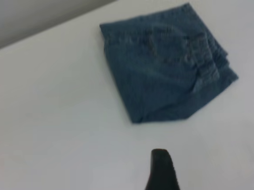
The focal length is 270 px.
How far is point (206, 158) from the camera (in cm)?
58.0
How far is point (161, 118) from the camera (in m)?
0.598
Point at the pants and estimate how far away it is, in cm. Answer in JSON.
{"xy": [161, 66], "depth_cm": 62.2}
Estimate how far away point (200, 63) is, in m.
0.621
